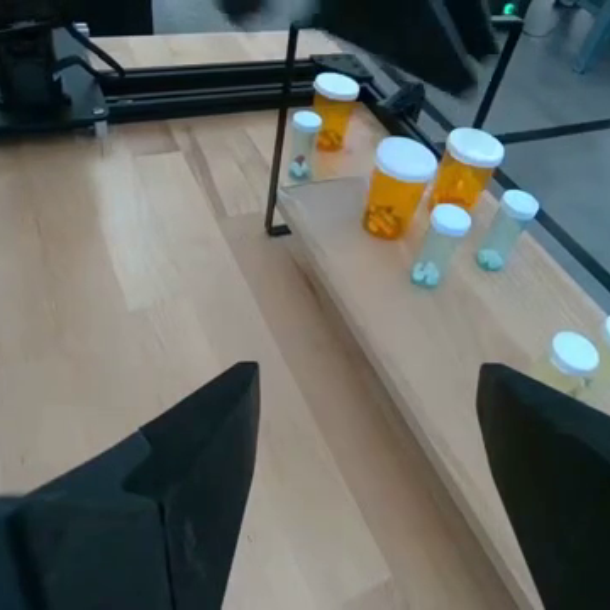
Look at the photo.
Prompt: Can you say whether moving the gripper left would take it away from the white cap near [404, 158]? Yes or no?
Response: Yes.

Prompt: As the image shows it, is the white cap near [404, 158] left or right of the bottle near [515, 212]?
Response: Left.

